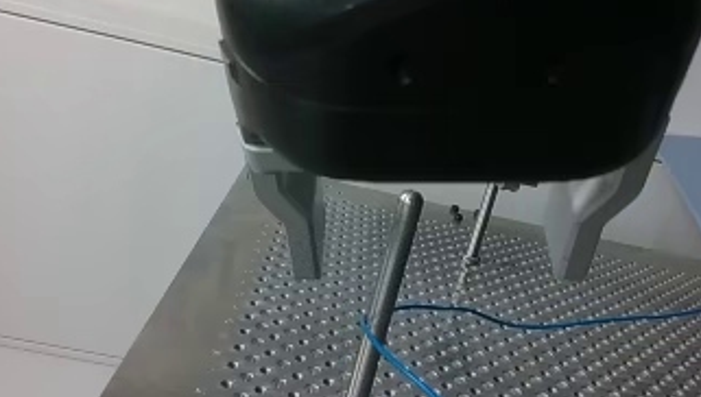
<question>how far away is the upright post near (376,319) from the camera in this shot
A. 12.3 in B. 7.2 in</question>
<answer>A</answer>
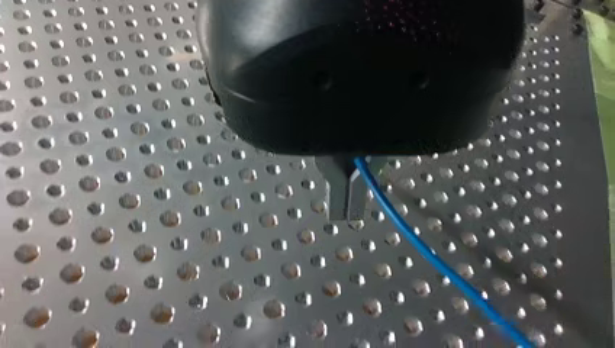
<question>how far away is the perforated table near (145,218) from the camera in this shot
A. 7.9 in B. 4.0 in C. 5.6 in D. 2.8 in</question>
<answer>A</answer>
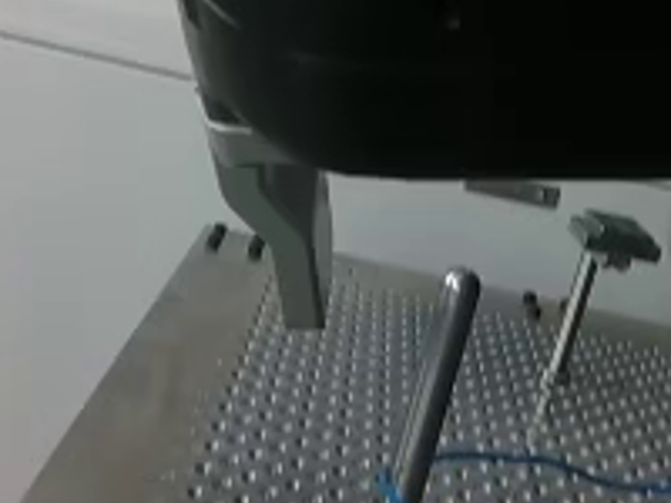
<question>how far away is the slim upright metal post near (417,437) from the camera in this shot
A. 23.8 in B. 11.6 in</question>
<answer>B</answer>
